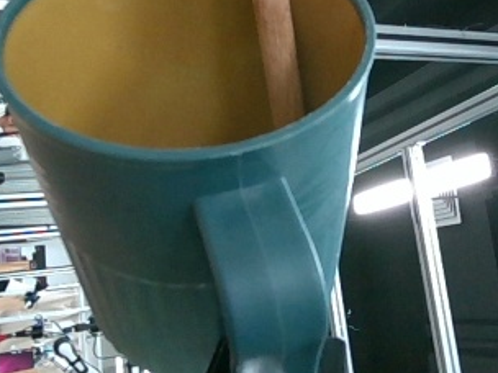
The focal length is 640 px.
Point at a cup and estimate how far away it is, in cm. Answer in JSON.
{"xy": [200, 215], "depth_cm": 11.2}
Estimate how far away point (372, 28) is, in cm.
13.8
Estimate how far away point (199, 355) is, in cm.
15.3
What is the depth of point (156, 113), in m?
0.173
